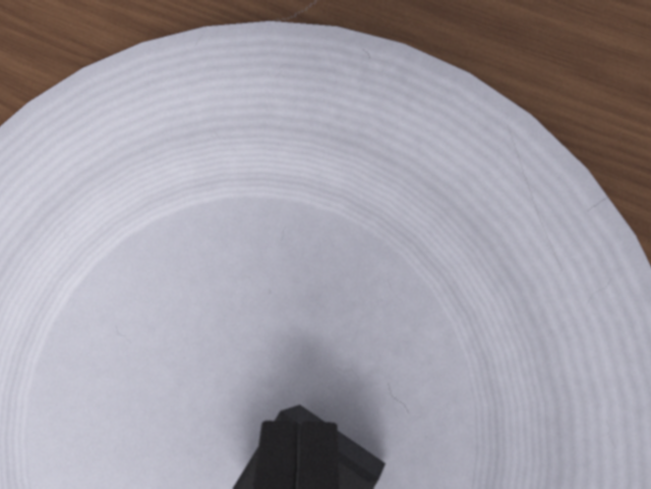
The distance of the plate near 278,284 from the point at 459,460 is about 2 in.
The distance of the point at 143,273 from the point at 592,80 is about 5 in.
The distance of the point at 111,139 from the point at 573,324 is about 5 in.
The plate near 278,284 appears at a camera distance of 6 in.
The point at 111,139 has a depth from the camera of 6 in.
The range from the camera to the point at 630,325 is 5 in.
